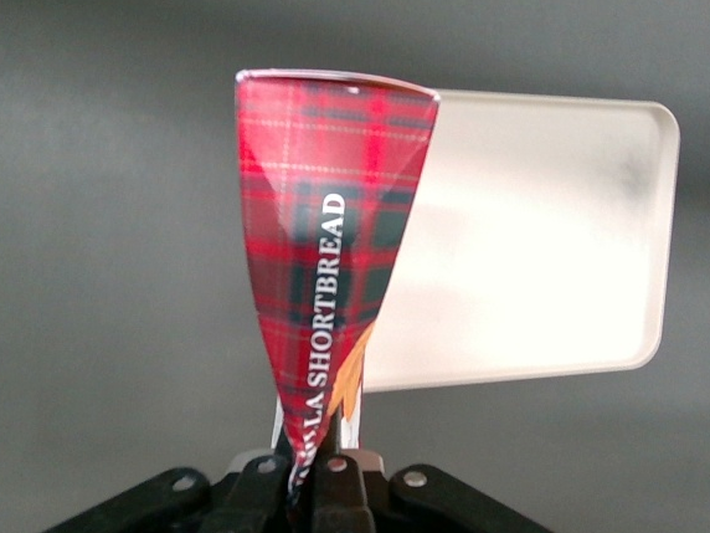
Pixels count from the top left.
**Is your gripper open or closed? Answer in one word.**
Closed

**How far back from the lens is the spot at x=330, y=251? Roughly is fine. Don't use digits.**
Four inches.

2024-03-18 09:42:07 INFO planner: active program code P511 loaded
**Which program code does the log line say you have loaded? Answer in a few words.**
P511

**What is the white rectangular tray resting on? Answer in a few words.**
A grey surface

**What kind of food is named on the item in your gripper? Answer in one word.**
Shortbread

**How far is the point at x=518, y=132 from where the picture was taken? Roughly is fine. Don't use digits.**
Eighteen inches.

